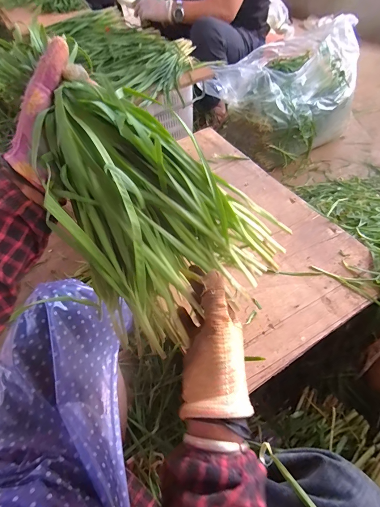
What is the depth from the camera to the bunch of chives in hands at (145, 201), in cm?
28.9
